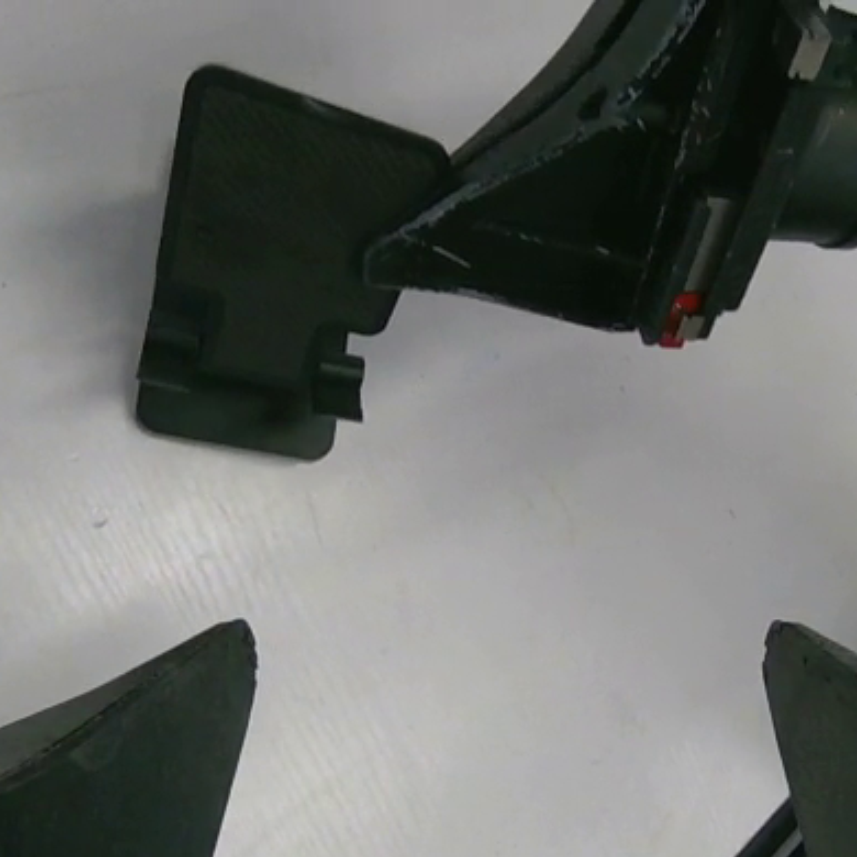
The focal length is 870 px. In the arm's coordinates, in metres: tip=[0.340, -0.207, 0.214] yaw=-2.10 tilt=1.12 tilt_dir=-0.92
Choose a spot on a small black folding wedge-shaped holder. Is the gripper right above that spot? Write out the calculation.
Small black folding wedge-shaped holder: at (288, 181)
Going straight down, the gripper lands at: (173, 631)
Gap right in the picture ≈ -0.004 m
Gap up in the picture ≈ 0.123 m
Picture right, in the arm's axes = (cos(yaw), sin(yaw)) = (cos(-2.10), sin(-2.10)) = (-0.505, -0.863)
Picture up, in the arm's axes = (-sin(yaw), cos(yaw)) = (0.863, -0.505)
Move = gap right * picture right + gap up * picture up = -0.004 * (-0.505, -0.863) + 0.123 * (0.863, -0.505) = (0.108, -0.059) m
Target = tip + move = (0.340, -0.207) + (0.108, -0.059) = (0.448, -0.266) m
Length of the move = sqrt(0.108^2 + (-0.059)^2) = 0.123 m
Lined up (within 0.02 m)? 0.123 >= 0.02, so no
